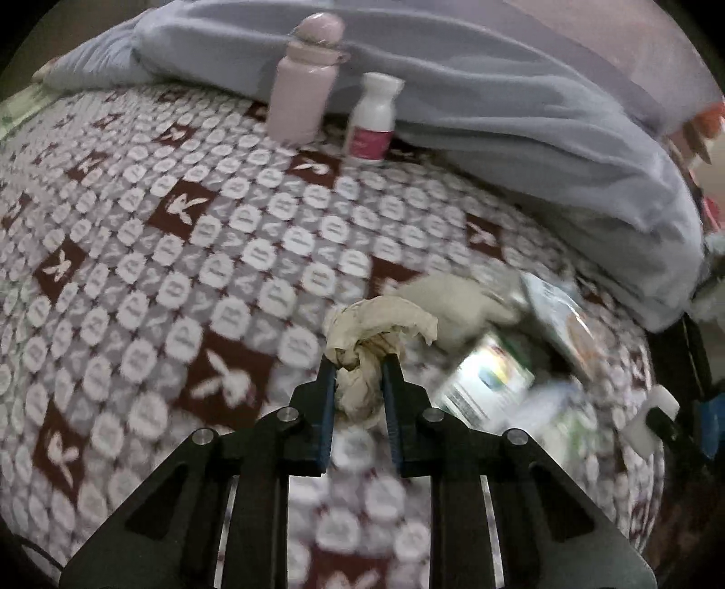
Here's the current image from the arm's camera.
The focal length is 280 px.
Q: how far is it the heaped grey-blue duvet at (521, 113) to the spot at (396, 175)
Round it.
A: ~17 centimetres.
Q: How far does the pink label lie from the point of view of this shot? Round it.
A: ~28 centimetres.
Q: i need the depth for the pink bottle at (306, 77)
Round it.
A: ~22 centimetres.
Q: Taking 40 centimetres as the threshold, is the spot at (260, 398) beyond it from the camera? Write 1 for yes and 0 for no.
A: 0
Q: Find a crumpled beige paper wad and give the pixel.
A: (376, 326)
